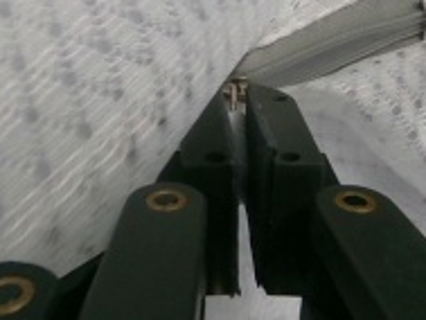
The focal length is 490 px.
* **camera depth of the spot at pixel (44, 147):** 3.9 in
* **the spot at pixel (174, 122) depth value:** 4.3 in
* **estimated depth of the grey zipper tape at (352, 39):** 5.7 in
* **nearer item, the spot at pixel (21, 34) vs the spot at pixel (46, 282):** the spot at pixel (46, 282)
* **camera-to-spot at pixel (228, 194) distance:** 3.4 in
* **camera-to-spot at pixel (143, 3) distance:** 4.5 in
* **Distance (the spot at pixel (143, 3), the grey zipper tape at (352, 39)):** 2.6 in
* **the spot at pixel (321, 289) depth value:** 3.1 in
